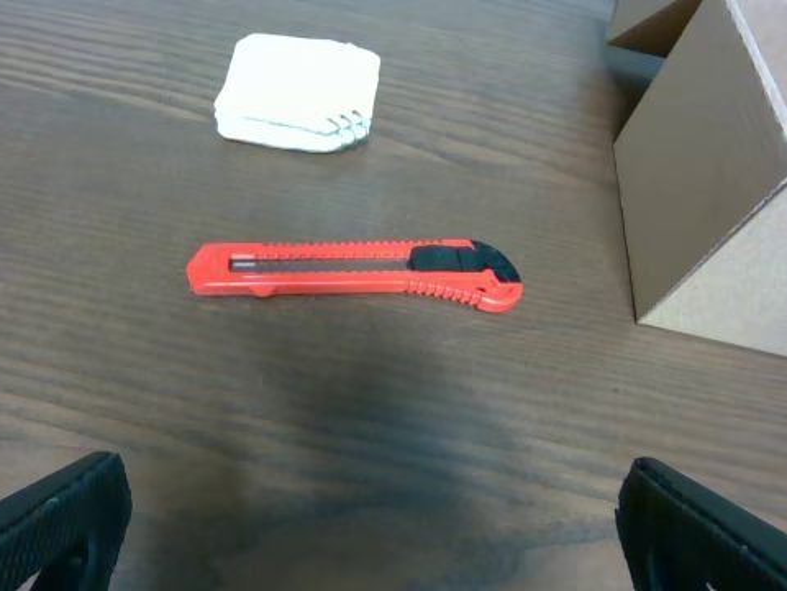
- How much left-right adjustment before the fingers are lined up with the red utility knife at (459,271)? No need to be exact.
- Right by 4 cm.
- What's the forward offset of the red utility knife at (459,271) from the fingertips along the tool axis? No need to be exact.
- 15 cm.
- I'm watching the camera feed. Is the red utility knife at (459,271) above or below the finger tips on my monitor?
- Above.
